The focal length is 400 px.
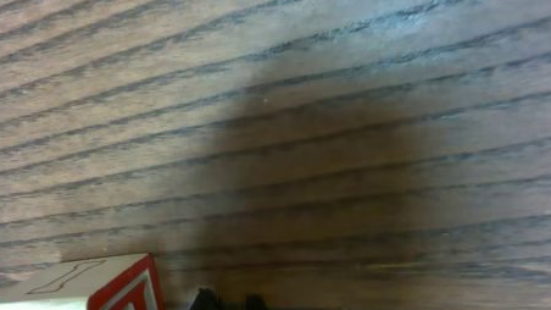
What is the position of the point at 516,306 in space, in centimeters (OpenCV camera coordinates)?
(5.3, 3.4, 9.1)

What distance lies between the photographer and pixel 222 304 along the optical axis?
101mm

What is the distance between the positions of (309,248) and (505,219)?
4.3 centimetres

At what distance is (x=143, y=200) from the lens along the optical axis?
10.3 centimetres

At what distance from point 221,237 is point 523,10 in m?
0.083

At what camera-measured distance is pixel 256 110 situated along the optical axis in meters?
0.096

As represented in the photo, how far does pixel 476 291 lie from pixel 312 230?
38 mm

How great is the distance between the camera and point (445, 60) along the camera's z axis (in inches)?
3.47

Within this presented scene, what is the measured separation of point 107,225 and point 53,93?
39mm

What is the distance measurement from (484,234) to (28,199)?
0.119 m

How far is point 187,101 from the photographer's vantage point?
0.322 ft

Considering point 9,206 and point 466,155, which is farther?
point 9,206

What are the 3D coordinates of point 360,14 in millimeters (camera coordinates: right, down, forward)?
(18, -31, 90)

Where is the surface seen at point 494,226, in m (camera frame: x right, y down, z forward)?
(0.048, 0.016, 0.090)

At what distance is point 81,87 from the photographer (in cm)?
10.2

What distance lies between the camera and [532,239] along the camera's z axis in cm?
8.9

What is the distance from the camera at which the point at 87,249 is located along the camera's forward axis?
107mm

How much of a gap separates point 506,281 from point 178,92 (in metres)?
0.087

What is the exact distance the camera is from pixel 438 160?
0.090 m
